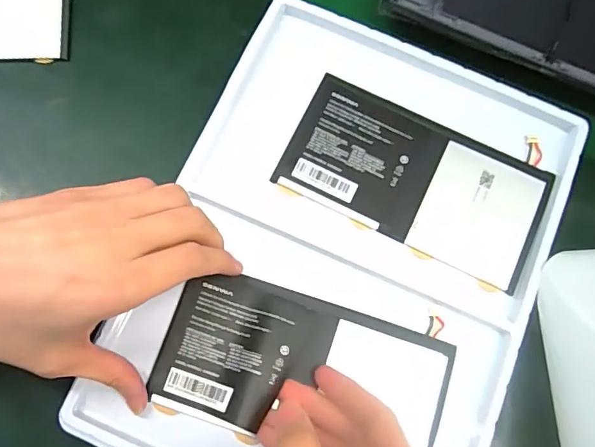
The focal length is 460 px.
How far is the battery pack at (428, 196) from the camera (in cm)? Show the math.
Edges: (297, 126), (533, 236)
Actual size ~ 17.5 cm
Apparent size = sqrt((533 - 297)**2 + (236 - 126)**2) = 260 px
Depth = focal length * actual size / apparent size = 460 * 17.5 / 260 = 31.0 cm
